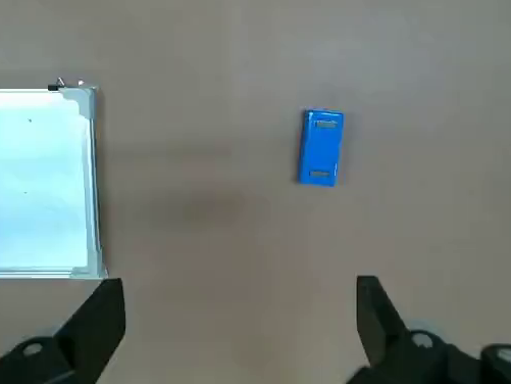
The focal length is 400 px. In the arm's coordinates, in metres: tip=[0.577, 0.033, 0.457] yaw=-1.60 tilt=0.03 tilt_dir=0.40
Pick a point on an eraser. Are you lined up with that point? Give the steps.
Eraser: at (322, 147)
Going straight down, the gripper lands at: (264, 149)
Error right in the image ≈ 0.085 m
Error up in the image ≈ 0.006 m
Image right, in the arm's axes = (cos(yaw), sin(yaw)) = (cos(-1.60), sin(-1.60)) = (-0.029, -1.000)
Image up, in the arm's axes = (-sin(yaw), cos(yaw)) = (1.000, -0.029)
Move = error right × image right + error up × image up = 0.085 × (-0.029, -1.000) + 0.006 × (1.000, -0.029) = (0.004, -0.085) m
Target = tip + move = (0.577, 0.033) + (0.004, -0.085) = (0.581, -0.052) m
Distance to move = √(0.004² + (-0.085)²) = 0.085 m
Lined up (within 0.02 m)? 0.085 ≥ 0.02, so no
